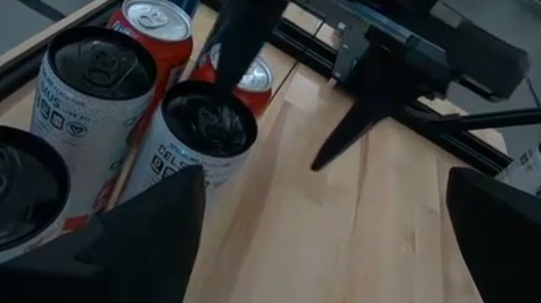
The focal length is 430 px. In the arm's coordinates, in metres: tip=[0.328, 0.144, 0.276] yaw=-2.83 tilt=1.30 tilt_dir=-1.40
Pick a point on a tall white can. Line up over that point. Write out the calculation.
Tall white can: pixel (203, 132)
Spot straight below the gripper: below the picture
Error right in the picture ≈ -0.027 m
Error up in the picture ≈ 0.099 m
Picture right, in the arm's axes = (cos(yaw), sin(yaw)) = (cos(-2.83), sin(-2.83)) = (-0.952, -0.307)
Picture up, in the arm's axes = (-sin(yaw), cos(yaw)) = (0.307, -0.952)
Move = error right * picture right + error up * picture up = -0.027 * (-0.952, -0.307) + 0.099 * (0.307, -0.952) = (0.056, -0.086) m
Goal = tip + move = (0.328, 0.144) + (0.056, -0.086) = (0.384, 0.058) m
Distance to move = sqrt(0.056^2 + (-0.086)^2) = 0.103 m
Lined up before the move (within 0.02 m)? 0.103 >= 0.02, so no
